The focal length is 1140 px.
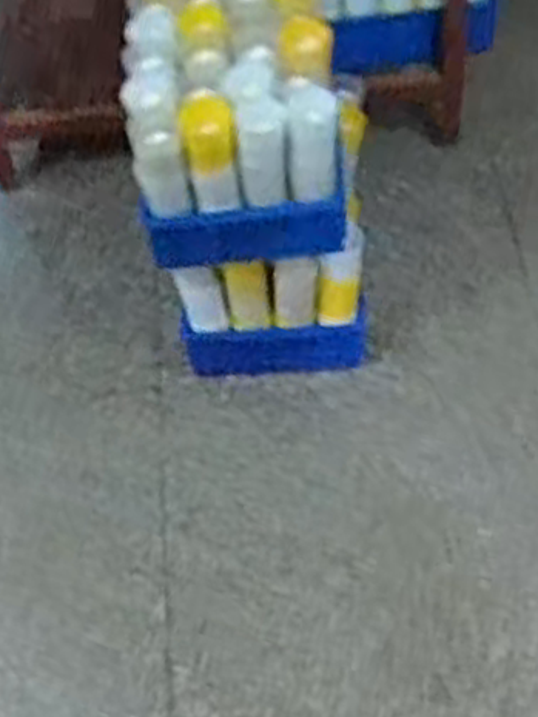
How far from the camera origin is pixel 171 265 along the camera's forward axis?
150.7 centimetres

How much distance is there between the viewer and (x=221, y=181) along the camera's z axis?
1.38 metres

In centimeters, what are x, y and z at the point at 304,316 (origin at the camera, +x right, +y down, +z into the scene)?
(4.9, -5.7, 158.5)

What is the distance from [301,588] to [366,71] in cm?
80.4

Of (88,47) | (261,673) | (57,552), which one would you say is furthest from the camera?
(88,47)

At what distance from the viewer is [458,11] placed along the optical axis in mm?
1751

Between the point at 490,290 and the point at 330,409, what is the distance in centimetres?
34.6

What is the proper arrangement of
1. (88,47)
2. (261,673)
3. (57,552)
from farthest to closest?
(88,47)
(57,552)
(261,673)

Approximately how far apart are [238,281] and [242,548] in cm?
35.7

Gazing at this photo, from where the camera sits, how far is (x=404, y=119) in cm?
180.2

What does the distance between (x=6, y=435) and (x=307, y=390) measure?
42.9 cm

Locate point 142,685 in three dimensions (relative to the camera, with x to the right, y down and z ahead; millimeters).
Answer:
(-156, 402, 1378)

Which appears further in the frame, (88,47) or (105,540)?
(88,47)

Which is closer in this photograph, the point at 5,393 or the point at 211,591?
the point at 211,591

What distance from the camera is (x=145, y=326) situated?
5.526 feet

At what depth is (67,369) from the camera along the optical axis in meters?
1.67

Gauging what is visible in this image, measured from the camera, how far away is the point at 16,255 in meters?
1.83

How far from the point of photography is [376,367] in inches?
65.01

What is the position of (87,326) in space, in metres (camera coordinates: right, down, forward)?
(-0.276, -0.048, 1.731)

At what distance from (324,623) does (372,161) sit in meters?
0.77

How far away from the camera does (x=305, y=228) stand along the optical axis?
1.46 metres

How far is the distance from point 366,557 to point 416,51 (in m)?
0.78

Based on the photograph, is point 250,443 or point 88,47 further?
point 88,47
